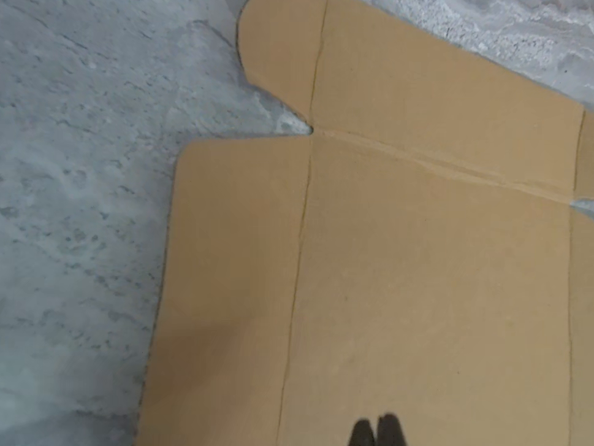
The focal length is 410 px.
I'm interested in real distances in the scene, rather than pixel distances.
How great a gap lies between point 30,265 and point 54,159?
0.090 ft

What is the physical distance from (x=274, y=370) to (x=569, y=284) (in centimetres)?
15.1

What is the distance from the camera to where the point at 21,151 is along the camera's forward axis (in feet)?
0.418

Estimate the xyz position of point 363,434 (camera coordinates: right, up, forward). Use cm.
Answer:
(1.5, -4.2, 8.8)

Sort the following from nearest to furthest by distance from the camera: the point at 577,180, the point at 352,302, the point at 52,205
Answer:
1. the point at 52,205
2. the point at 352,302
3. the point at 577,180

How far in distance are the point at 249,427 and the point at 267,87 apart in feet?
0.345

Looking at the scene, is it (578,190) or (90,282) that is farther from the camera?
(578,190)

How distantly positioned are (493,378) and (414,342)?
45 mm

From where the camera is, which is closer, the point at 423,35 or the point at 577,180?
the point at 423,35

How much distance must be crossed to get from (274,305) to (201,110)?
64 mm

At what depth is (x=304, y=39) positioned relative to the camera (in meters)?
0.152

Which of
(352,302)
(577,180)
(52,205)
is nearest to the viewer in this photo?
(52,205)

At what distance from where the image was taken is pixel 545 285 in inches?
7.18

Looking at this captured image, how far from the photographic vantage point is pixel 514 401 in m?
0.173

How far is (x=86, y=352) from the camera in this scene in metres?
0.130

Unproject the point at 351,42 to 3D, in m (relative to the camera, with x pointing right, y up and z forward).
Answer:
(0.022, 0.066, 0.157)

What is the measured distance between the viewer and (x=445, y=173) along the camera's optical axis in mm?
168

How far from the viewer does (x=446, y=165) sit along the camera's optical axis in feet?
0.552

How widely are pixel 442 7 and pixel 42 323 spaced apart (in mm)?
180

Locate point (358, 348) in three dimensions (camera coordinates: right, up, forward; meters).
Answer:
(0.024, -0.043, 0.151)

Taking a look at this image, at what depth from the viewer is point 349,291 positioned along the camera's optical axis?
151 millimetres

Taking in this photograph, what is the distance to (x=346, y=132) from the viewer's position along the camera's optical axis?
0.155 metres
